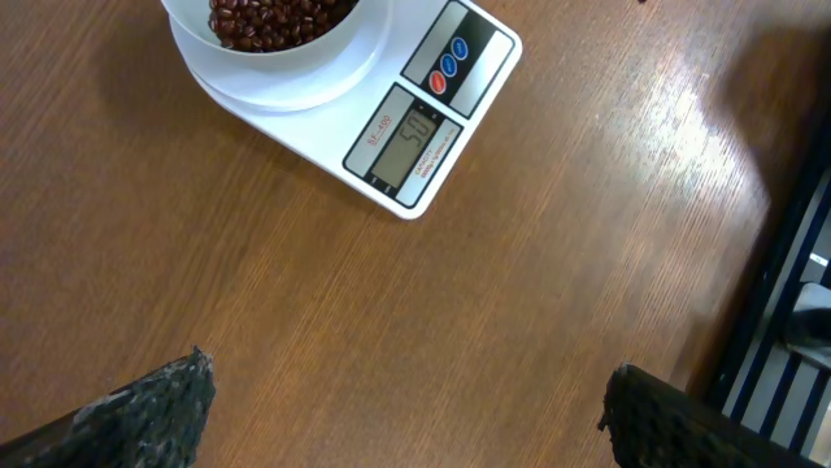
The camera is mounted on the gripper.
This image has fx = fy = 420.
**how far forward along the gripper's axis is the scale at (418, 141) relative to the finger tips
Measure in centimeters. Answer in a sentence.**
The along-axis distance from the fingertips to the scale at (418, 141) works out to 20.9 centimeters.

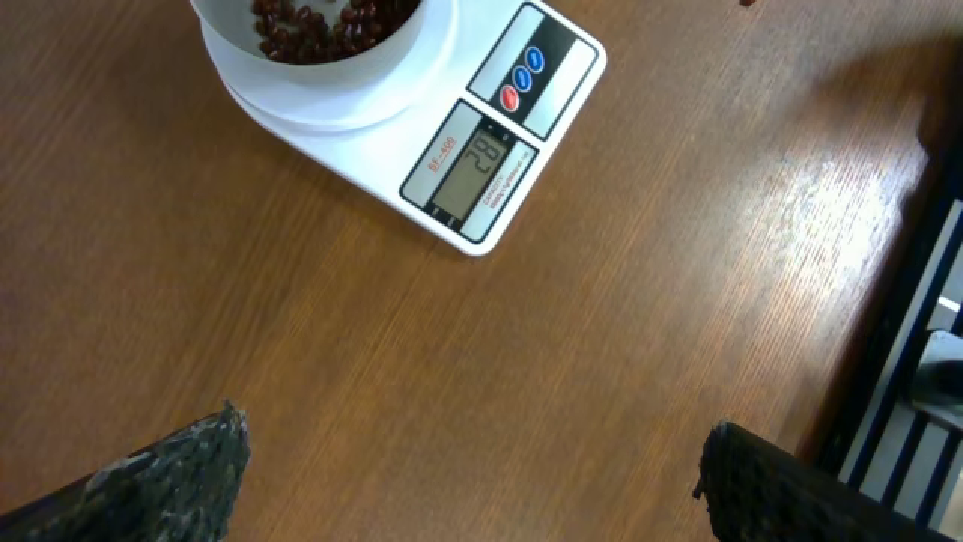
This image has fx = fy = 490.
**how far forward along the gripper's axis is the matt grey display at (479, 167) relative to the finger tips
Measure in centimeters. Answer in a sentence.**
The along-axis distance from the fingertips to the matt grey display at (479, 167) works out to 20.9 centimeters.

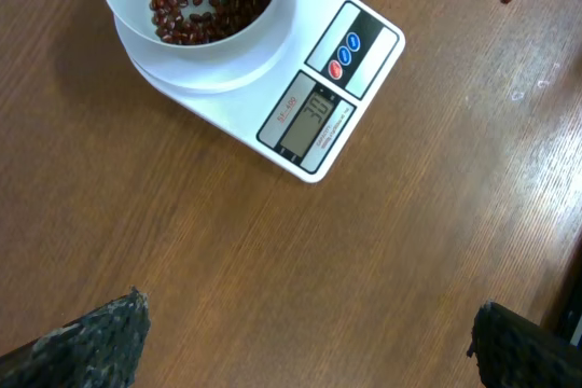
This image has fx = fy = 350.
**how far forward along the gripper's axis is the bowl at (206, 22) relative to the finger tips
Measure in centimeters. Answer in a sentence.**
The along-axis distance from the fingertips to the bowl at (206, 22) works out to 22.5 centimeters.

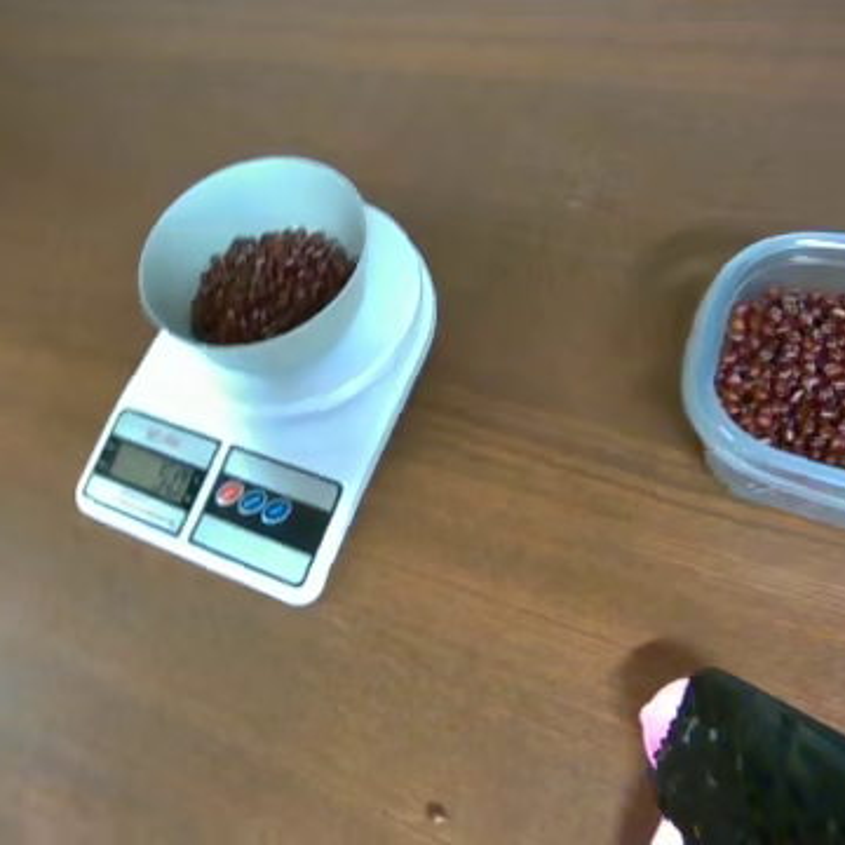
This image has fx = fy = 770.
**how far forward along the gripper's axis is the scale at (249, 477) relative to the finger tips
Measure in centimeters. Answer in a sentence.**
The along-axis distance from the fingertips to the scale at (249, 477) works out to 27.5 centimeters.

